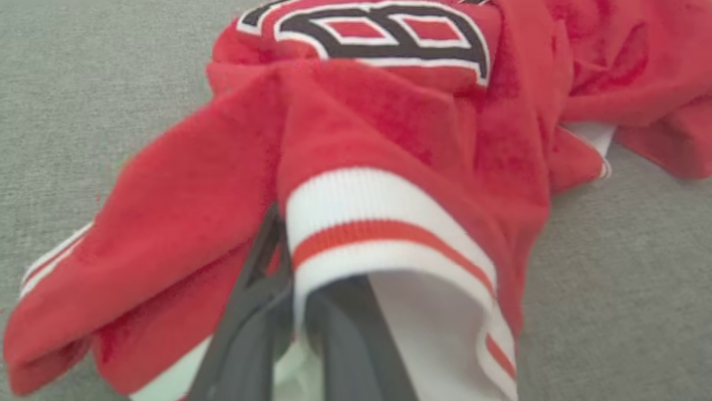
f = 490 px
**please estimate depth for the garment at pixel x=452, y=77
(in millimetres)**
142 mm

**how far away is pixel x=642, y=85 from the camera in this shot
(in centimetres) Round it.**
21 cm

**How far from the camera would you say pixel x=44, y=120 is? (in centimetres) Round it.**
19 cm

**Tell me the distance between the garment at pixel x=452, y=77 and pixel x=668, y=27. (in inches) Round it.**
5 in

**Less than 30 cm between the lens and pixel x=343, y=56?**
Yep

